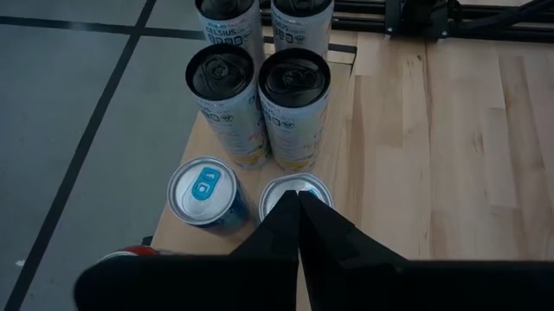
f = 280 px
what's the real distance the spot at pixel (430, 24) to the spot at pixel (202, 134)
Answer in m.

0.520 m

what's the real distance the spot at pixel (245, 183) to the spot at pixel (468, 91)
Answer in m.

0.479 m

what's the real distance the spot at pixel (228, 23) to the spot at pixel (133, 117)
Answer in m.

1.531 m

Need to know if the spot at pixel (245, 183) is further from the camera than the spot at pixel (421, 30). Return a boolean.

false

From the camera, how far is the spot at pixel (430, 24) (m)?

0.571 m

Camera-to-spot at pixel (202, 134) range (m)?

0.373 m

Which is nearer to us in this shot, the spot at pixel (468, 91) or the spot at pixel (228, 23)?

the spot at pixel (228, 23)

